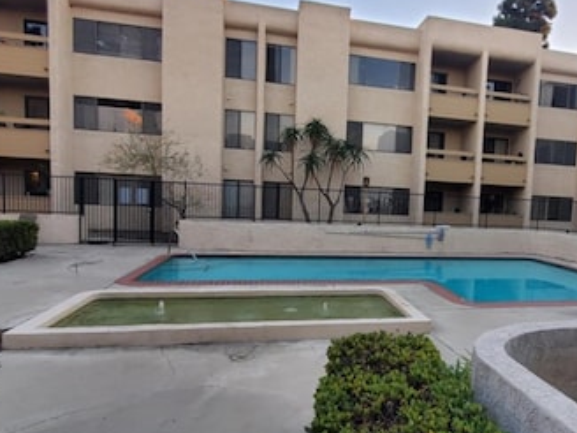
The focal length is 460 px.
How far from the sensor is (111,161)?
70.2 ft

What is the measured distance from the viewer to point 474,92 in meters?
21.9

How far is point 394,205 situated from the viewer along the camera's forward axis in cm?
2223

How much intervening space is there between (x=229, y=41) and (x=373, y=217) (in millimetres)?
10122

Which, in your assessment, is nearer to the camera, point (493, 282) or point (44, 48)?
point (493, 282)

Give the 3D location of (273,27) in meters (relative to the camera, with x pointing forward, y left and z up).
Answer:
(21.52, 0.35, 8.38)

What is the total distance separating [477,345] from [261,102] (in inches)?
762

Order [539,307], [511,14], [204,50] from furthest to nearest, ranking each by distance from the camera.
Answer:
[511,14], [204,50], [539,307]

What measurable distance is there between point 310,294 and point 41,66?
55.6 feet

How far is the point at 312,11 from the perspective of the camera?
21263 millimetres

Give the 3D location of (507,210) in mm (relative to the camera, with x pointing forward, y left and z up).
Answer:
(22869, -11840, 377)

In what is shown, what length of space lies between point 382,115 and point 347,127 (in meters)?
1.87

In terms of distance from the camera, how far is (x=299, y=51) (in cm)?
2133

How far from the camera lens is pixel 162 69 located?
69.7ft

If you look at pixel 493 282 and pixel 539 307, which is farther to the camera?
pixel 493 282

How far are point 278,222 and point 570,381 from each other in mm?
16050

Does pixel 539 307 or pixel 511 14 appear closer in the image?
pixel 539 307

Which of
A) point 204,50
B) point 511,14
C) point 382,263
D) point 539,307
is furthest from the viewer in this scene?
point 511,14

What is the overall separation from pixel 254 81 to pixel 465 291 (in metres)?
14.2

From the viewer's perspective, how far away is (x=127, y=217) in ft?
71.0

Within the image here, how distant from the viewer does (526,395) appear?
90.0 inches

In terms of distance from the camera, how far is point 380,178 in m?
22.1

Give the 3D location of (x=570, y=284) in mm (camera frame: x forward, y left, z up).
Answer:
(12395, -8577, -2042)
